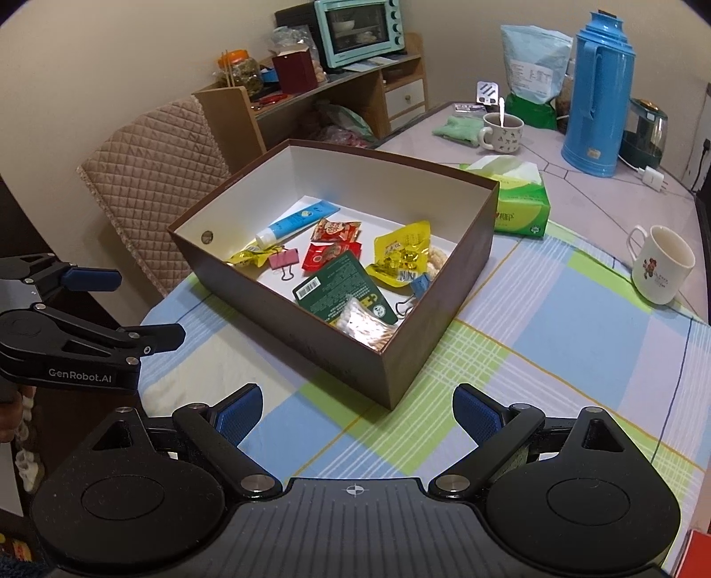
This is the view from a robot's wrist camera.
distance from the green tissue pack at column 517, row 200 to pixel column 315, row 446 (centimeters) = 39
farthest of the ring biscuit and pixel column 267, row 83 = No ring biscuit visible
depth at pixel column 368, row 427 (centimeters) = 31
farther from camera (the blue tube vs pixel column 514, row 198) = blue tube
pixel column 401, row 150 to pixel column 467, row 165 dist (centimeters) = 24
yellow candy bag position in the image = column 402, row 253
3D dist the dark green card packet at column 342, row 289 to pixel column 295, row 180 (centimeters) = 26
